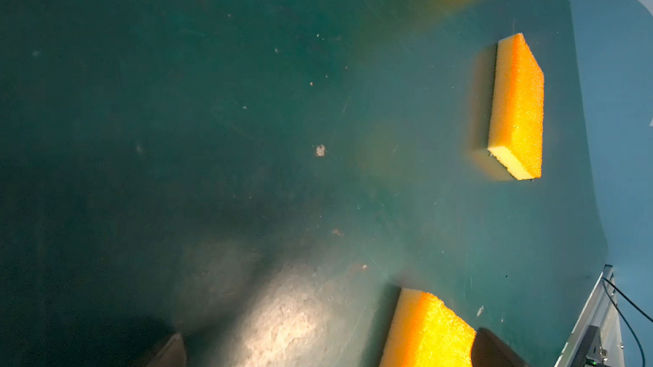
the move, not forward, that aims the claw at the sponge at x=517, y=119? 17.1 centimeters to the right, 1.3 centimeters up
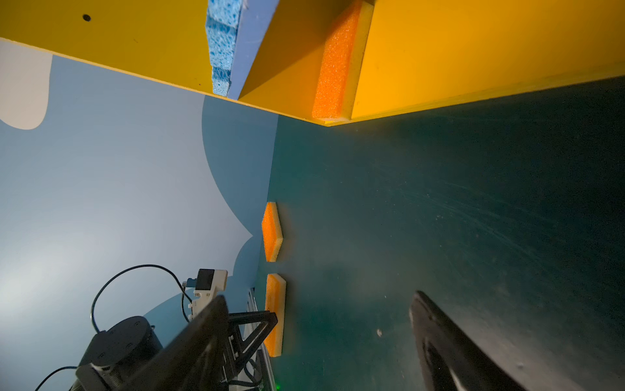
the move, not forward, that aims the claw at the orange sponge at x=346, y=42? 3.9 centimeters to the right, 10.5 centimeters up
